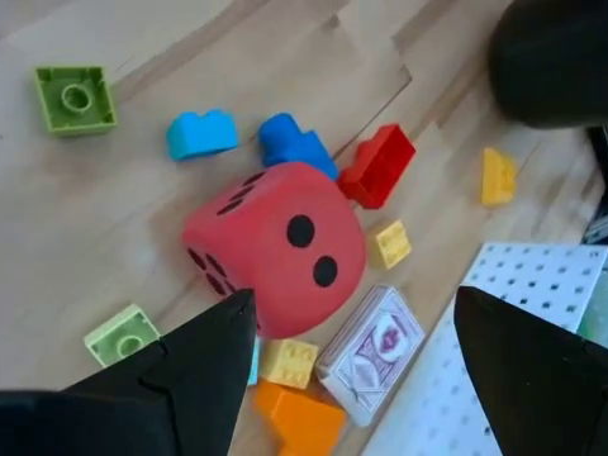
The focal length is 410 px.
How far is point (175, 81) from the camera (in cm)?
25.6
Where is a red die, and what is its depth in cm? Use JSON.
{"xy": [276, 257], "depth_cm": 21.0}
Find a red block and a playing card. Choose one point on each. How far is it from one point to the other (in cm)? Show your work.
Red block: at (376, 161), depth ~ 31.0 cm
Playing card: at (370, 352), depth ~ 33.2 cm
Offset in the image plane ~ 15.1 cm
Depth offset = 33.2 - 31.0 = 2.2 cm
Distance = sqrt(offset in the image plane**2 + depth offset**2) = sqrt(15.1**2 + 2.2**2) = 15.3 cm
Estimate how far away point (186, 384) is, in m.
0.064
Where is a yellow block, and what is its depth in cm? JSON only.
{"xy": [291, 362], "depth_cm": 28.8}
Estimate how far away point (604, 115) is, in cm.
38.6
